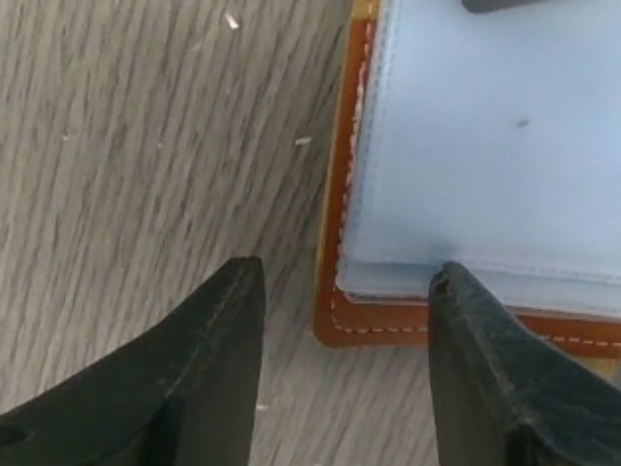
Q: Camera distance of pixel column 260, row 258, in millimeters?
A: Looks like 144 mm.
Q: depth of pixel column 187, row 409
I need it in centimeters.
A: Close to 8 cm.
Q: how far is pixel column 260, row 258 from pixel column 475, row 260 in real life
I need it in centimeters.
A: Looks like 4 cm.
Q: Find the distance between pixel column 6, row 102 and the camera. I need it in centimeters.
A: Looks like 14 cm.
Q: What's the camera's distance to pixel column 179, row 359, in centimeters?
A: The camera is 10 cm from pixel column 179, row 359.
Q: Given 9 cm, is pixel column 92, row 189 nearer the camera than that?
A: no
